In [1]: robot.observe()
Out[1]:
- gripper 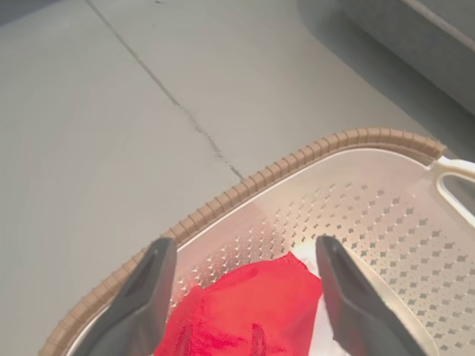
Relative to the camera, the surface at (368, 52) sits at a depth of 54.4 cm.
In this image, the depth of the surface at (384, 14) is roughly 40.0 cm.
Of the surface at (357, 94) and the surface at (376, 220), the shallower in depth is the surface at (376, 220).
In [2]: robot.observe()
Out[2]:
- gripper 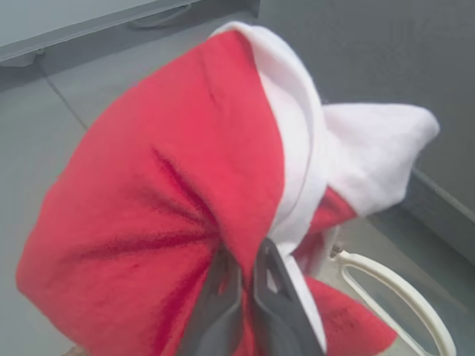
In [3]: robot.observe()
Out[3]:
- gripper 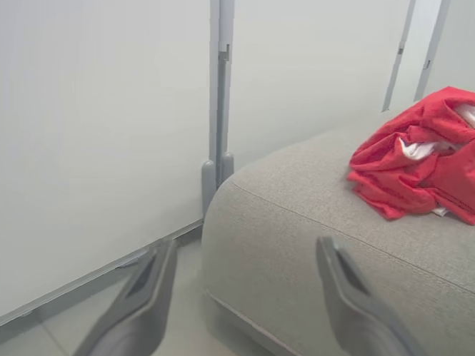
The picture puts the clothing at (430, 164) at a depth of 43.0 cm.
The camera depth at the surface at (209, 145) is 90.5 cm.
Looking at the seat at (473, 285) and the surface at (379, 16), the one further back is the surface at (379, 16).
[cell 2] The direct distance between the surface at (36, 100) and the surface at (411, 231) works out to 63.9 cm.
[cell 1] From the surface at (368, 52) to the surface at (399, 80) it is 6.5 cm.
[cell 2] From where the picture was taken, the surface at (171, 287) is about 10.3 cm away.
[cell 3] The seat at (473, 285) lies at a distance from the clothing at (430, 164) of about 15.5 cm.
